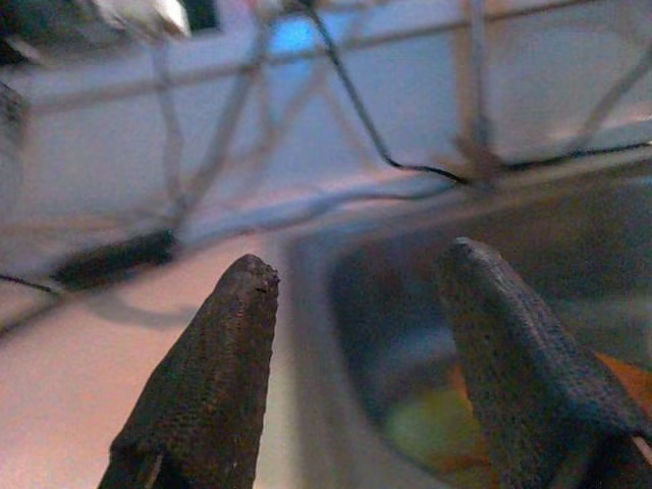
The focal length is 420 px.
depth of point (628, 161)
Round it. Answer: 52 centimetres
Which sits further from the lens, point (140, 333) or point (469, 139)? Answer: point (469, 139)
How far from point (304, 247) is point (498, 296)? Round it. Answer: 40 centimetres
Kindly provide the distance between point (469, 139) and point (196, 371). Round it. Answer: 52 centimetres
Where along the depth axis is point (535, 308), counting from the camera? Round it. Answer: 7 centimetres
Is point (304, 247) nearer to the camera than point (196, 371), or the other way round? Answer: point (196, 371)
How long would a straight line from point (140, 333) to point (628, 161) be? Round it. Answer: 60 centimetres
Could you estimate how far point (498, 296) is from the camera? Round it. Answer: 7 centimetres
